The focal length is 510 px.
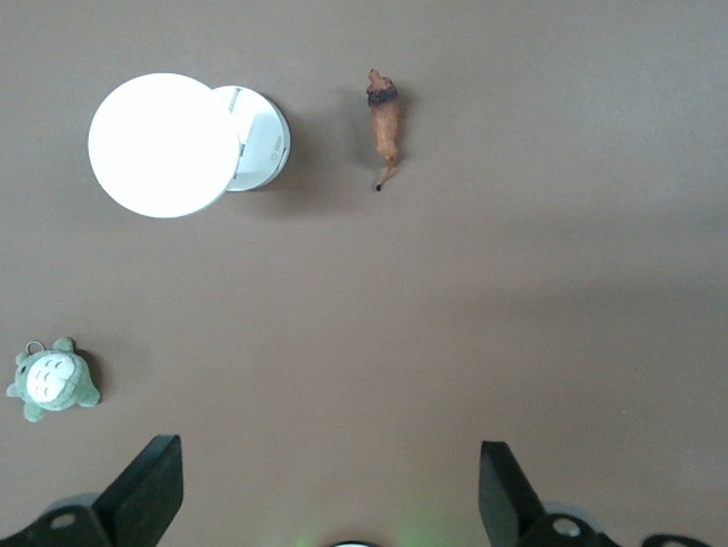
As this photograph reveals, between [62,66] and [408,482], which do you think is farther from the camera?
[408,482]

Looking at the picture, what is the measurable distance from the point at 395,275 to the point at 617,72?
34.8 centimetres

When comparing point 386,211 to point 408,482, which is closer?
point 386,211

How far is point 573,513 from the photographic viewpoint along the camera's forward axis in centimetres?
70.4

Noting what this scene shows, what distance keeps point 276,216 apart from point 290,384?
0.224 m

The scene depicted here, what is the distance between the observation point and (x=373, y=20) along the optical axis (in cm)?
57.9

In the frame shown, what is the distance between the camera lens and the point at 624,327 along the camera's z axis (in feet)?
2.107

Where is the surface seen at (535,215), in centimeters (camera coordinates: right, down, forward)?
(20.8, -7.1, 61.7)

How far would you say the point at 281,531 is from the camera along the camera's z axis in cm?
73.2

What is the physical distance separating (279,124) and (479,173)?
24.2 centimetres

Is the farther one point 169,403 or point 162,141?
point 169,403

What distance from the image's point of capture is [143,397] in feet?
2.280

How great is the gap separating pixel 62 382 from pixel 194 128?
16.45 inches

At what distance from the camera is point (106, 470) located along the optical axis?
72.3cm

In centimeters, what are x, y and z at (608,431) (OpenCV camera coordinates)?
(32.8, 21.1, 67.3)

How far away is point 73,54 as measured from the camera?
0.600m

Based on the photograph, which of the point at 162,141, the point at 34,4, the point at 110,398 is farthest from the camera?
the point at 110,398

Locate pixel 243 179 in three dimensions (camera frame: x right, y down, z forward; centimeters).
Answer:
(-13.9, -10.8, 58.7)

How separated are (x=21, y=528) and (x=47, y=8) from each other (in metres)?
0.726

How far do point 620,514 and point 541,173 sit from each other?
48.9 cm

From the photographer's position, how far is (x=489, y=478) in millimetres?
138

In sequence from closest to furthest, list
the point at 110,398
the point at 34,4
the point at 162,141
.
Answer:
the point at 162,141, the point at 34,4, the point at 110,398

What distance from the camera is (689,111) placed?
1.914ft
